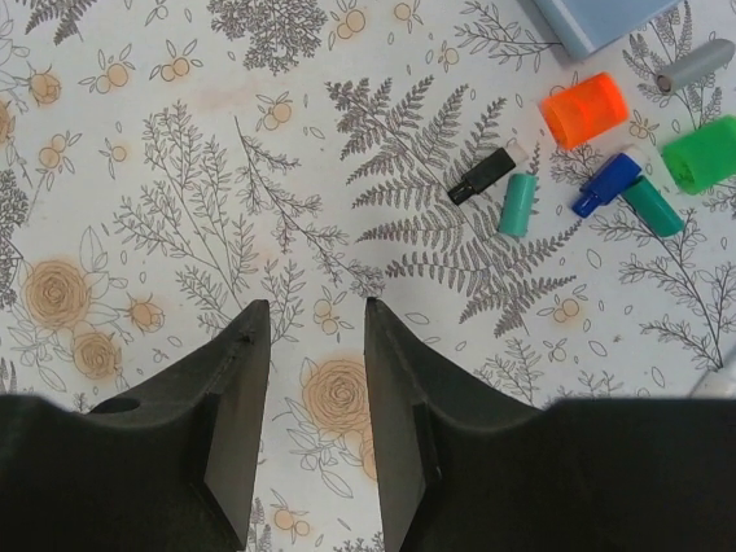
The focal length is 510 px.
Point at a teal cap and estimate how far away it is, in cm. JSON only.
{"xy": [516, 205], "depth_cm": 24.5}
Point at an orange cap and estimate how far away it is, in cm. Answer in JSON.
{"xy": [585, 108], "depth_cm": 23.7}
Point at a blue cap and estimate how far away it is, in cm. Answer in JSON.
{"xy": [608, 184], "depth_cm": 23.8}
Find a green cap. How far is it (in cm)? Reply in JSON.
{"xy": [699, 153], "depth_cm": 23.2}
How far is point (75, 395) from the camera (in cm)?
28.9
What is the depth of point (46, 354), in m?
0.291
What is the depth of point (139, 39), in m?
0.275
